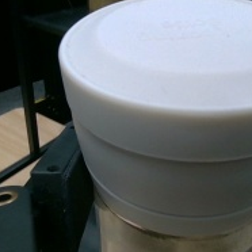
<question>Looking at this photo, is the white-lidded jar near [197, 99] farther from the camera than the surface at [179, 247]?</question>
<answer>No.</answer>
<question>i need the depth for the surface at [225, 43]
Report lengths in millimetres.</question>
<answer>Approx. 61 mm.</answer>
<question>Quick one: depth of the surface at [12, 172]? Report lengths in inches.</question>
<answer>Approx. 20.1 in.</answer>
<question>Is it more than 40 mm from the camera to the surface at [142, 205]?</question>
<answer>Yes.</answer>
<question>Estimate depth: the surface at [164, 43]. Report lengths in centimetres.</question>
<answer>Approx. 6.2 cm.</answer>
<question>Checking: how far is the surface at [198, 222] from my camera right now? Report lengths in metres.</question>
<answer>Approx. 0.064 m.</answer>
